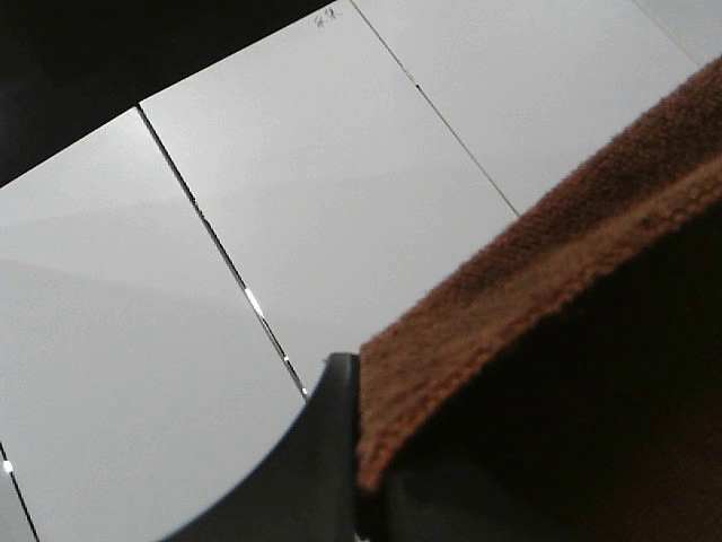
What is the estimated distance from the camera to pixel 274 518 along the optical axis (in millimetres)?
62

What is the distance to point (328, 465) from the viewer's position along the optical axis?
7.5 centimetres

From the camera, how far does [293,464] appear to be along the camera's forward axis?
0.076 metres

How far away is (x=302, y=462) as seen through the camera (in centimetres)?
7.6

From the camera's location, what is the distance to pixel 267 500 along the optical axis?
0.066 metres

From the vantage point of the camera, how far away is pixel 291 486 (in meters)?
0.070

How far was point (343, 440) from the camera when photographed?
8.2cm

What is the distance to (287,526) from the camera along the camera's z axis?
2.38 inches

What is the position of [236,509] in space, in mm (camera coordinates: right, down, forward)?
(-14, 30, 65)

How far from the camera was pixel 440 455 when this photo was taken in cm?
7.8
